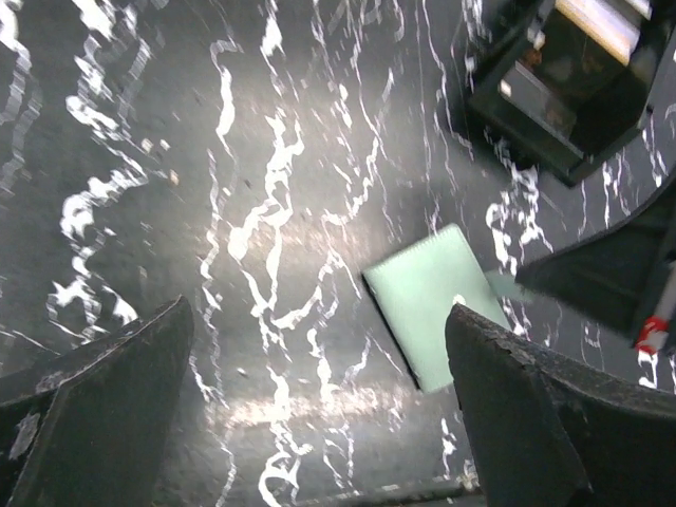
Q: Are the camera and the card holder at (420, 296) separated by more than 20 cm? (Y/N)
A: Y
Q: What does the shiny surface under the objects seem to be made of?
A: Marble or a marble-look material
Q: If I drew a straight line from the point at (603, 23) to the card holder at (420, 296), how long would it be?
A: 27.8 cm
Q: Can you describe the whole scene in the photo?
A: A glossy dark surface with jagged white veins fills most of the view, with a flat pale green item lying on it. A black box-like object with open compartments sits in the upper right corner. Dark gripper fingers reach in from the lower left and lower right.
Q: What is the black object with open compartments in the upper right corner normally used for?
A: Holding small items
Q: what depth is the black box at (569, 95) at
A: 42.0 cm
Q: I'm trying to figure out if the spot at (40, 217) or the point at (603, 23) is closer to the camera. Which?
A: The spot at (40, 217)
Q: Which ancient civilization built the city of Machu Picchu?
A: The Inca civilization built Machu Picchu.
